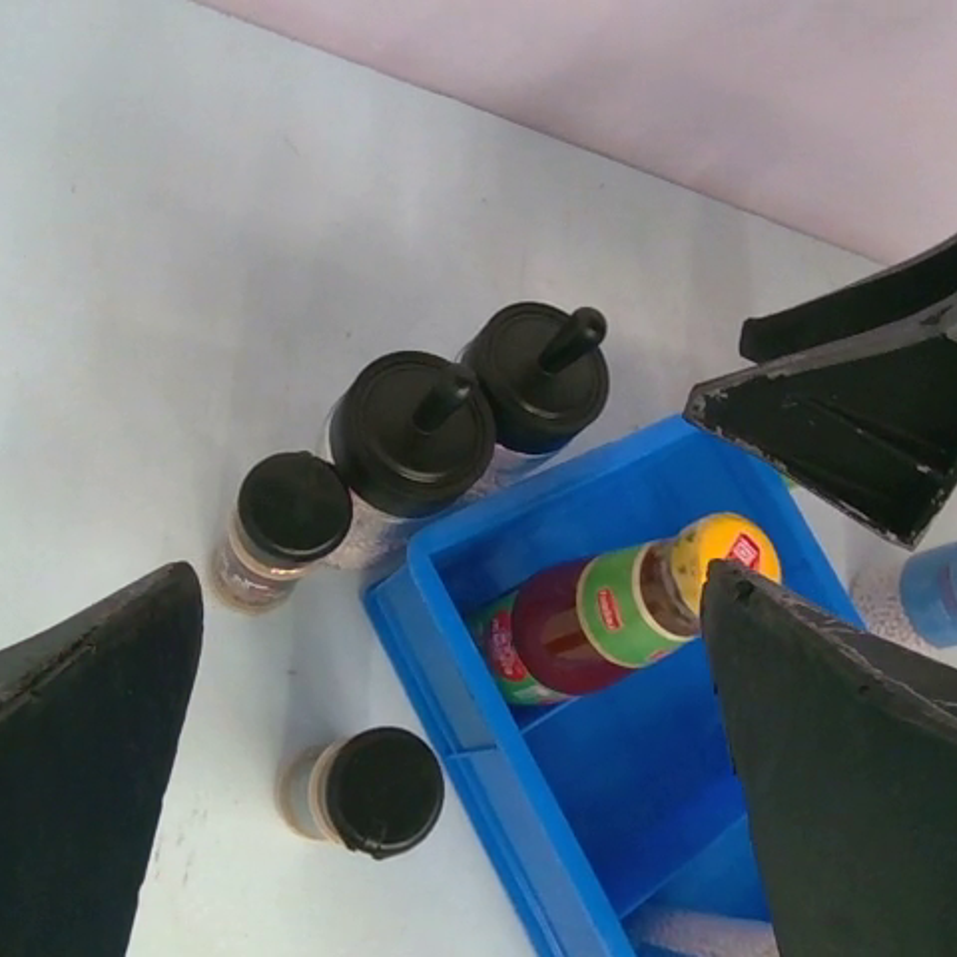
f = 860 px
how much further does the gripper need to advance to be level with the blue tray at pixel x=599, y=788
A rough figure will do. Measured along the approach axis, the fingertips are short of the blue tray at pixel x=599, y=788 by 69 mm.
how much further does the gripper need to advance to be level with the black-lidded jar at pixel x=533, y=357
A rough figure will do. Measured along the approach axis, the fingertips are short of the black-lidded jar at pixel x=533, y=357 by 187 mm.
Is the target, the black-lidded jar at pixel x=533, y=357, left or right of where the fingers are? The lateral correction needed for the black-lidded jar at pixel x=533, y=357 is to the right.
gripper has to go left to reach the blue tray at pixel x=599, y=788? Nope.
